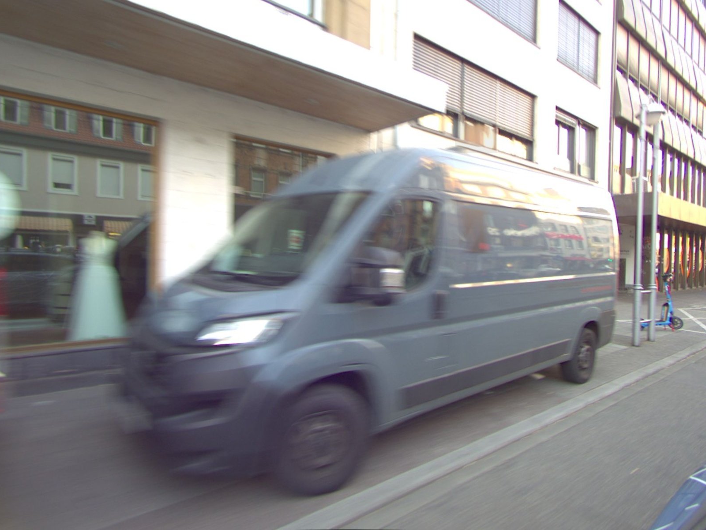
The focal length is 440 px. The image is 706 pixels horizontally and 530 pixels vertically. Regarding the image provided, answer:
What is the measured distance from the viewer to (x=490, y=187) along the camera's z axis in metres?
3.92

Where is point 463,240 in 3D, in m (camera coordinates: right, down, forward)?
(0.90, -0.19, 3.58)

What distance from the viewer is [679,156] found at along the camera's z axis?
68.5ft

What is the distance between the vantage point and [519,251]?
4208mm

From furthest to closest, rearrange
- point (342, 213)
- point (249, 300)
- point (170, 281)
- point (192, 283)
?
point (170, 281) → point (192, 283) → point (342, 213) → point (249, 300)

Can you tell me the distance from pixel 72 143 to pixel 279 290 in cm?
941

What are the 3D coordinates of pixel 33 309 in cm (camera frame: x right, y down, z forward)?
(-749, 100, 1028)

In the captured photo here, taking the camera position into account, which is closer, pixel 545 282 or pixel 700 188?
pixel 545 282

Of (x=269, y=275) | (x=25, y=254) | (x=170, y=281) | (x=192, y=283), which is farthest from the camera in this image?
(x=25, y=254)

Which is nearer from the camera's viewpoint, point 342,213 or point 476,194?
point 342,213

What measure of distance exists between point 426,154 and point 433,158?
9cm

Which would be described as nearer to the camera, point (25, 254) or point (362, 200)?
point (362, 200)

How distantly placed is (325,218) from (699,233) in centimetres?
2869

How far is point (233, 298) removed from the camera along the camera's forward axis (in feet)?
8.97

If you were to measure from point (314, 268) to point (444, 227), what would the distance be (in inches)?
47.3

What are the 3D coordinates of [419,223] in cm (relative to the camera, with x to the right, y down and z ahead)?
(56, -34, 369)

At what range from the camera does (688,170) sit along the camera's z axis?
2254 centimetres

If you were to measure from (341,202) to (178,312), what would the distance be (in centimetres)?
136

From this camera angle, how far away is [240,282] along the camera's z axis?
3.11 meters

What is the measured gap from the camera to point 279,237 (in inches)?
132

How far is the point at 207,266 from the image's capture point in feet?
12.9

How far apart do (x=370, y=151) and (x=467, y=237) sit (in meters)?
1.11

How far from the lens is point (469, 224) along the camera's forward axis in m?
3.71
